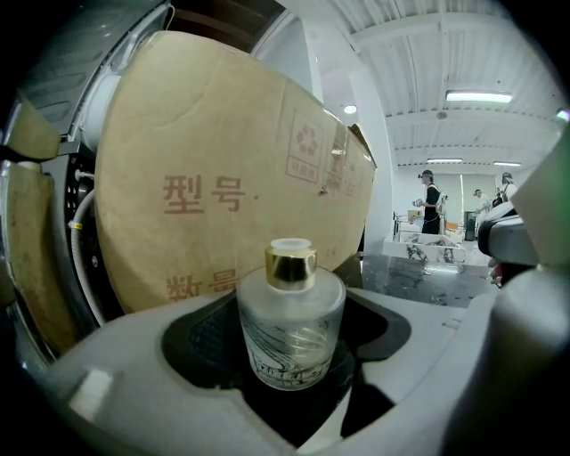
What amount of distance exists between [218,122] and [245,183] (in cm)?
4.8

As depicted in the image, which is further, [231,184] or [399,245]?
[399,245]

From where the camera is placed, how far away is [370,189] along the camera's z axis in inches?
13.77

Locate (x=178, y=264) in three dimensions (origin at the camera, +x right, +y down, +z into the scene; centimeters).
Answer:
(-7.5, 2.6, 7.6)

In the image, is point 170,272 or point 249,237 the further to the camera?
point 249,237

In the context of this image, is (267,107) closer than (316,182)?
Yes

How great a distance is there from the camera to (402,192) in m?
4.243

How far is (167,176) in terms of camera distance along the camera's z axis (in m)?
0.062

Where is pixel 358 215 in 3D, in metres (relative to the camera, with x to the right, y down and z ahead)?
(0.167, -0.025, 0.297)

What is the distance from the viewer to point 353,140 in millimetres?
197

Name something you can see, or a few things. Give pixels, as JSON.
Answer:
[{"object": "bottle", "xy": [289, 325]}]

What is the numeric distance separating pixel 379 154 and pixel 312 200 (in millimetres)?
1346

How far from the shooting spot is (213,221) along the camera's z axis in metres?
0.087

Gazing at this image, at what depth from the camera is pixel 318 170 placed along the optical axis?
0.489 ft

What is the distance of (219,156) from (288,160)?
6.1 cm

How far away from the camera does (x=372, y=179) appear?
0.347 meters

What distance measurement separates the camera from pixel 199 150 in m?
0.070
